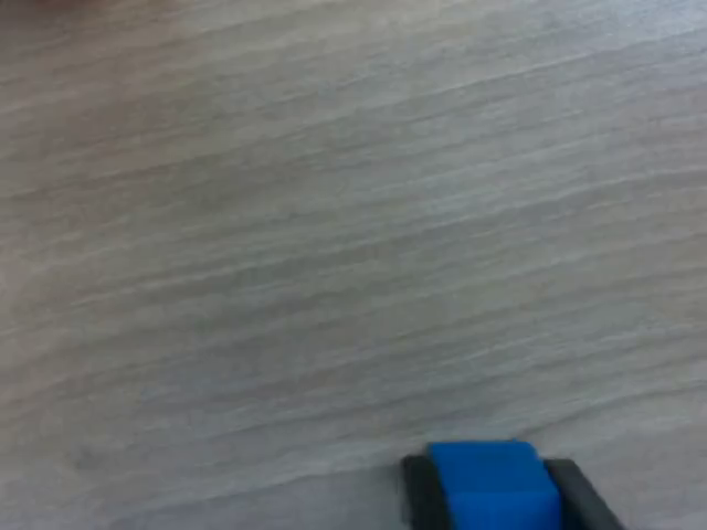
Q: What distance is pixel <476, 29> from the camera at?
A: ~15.1cm
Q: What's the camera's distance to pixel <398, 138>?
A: ~15.4cm
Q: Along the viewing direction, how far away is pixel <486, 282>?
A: ~16.2cm
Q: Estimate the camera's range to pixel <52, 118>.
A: ~15.0cm
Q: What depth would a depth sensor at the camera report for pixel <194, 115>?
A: ~15.1cm
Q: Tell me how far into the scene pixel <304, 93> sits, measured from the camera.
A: ~15.1cm
